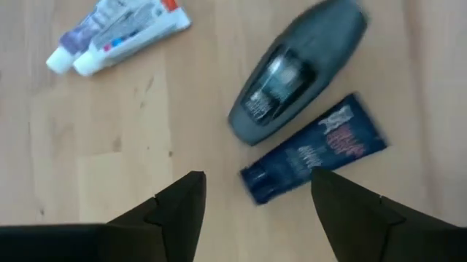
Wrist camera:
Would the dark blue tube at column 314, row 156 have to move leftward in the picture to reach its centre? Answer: yes
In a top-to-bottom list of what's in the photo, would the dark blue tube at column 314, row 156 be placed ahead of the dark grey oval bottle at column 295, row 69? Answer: no
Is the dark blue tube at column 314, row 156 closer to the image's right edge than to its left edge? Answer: yes
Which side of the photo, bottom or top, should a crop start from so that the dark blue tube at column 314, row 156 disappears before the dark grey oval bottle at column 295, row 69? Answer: bottom
